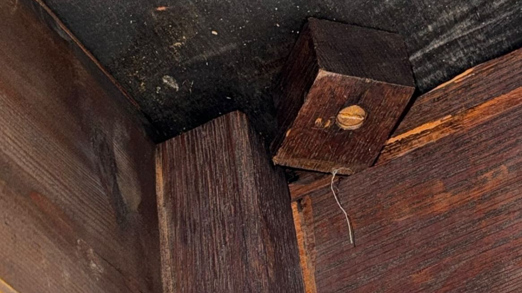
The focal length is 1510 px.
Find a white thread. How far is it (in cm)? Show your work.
Pixel: (340, 205)
Opposite edges: (334, 169), (353, 245)
Span in the image = √((353 - 334)² + (245 - 169)²) = 78 px
True span ≈ 2.2 cm
Distance = focal length × true span / span in the image = 1510 × 2.2 / 78 = 42.6 cm
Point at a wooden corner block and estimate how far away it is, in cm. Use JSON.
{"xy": [234, 290], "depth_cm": 37.8}
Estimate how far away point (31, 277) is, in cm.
33.4
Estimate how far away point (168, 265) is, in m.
0.391
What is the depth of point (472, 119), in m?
0.410
